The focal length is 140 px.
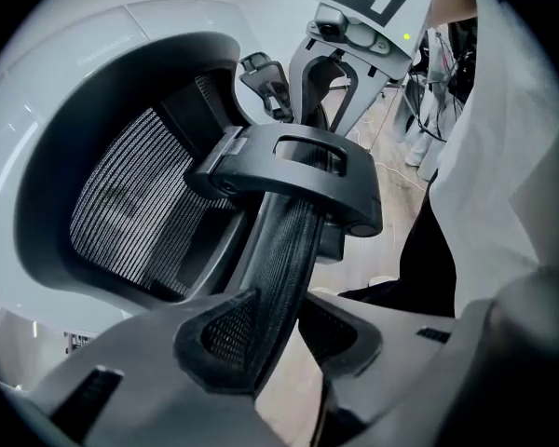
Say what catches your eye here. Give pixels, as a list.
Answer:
- headrest (291, 236)

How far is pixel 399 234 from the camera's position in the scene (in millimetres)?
739

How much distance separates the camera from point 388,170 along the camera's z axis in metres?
0.957

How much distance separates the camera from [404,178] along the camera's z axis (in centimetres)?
88.3

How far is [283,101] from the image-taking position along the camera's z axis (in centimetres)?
122.8

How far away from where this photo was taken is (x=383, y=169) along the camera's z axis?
978 mm

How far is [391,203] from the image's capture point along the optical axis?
2.756 feet

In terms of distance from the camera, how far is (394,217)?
79.4 centimetres
